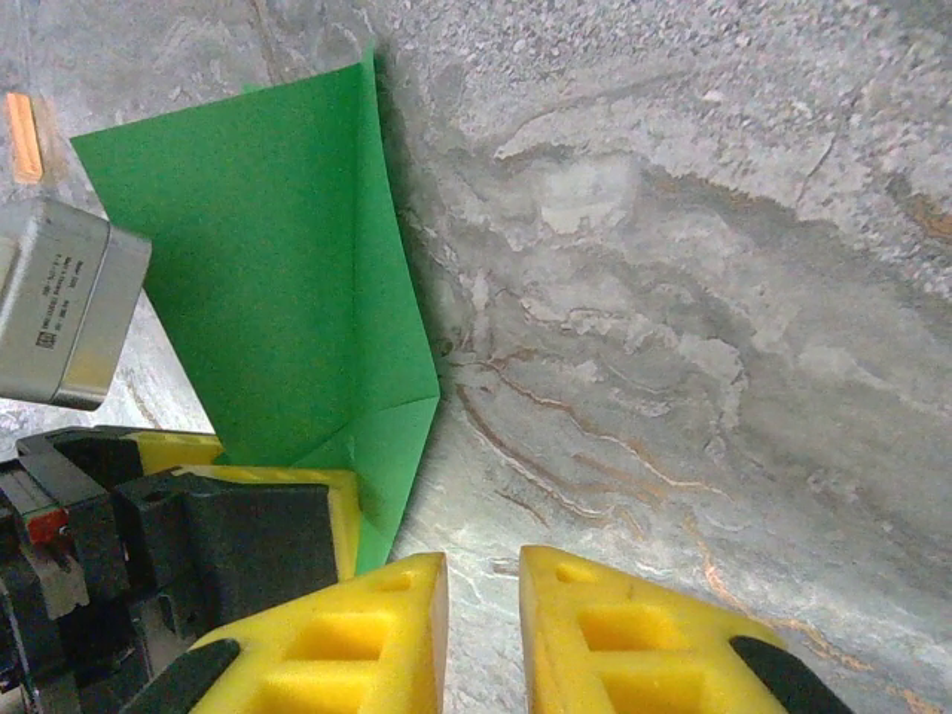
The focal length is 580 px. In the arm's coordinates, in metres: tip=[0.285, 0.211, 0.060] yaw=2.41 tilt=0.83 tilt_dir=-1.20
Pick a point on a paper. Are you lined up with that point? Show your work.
Paper: pixel (278, 289)
Spot straight below the gripper: (631, 502)
Error right in the image: about -0.099 m
Error up in the image: about 0.048 m
Image right, in the arm's axes = (cos(yaw), sin(yaw)) = (cos(2.41), sin(2.41)) = (-0.744, 0.668)
Image up, in the arm's axes = (-sin(yaw), cos(yaw)) = (-0.668, -0.744)
Move = error right * image right + error up * image up = -0.099 * (-0.744, 0.668) + 0.048 * (-0.668, -0.744) = (0.042, -0.102) m
Target = tip + move = (0.285, 0.211) + (0.042, -0.102) = (0.327, 0.109) m
Distance to move = sqrt(0.042^2 + (-0.102)^2) = 0.110 m
Lined up (within 0.02 m)? 0.110 >= 0.02, so no
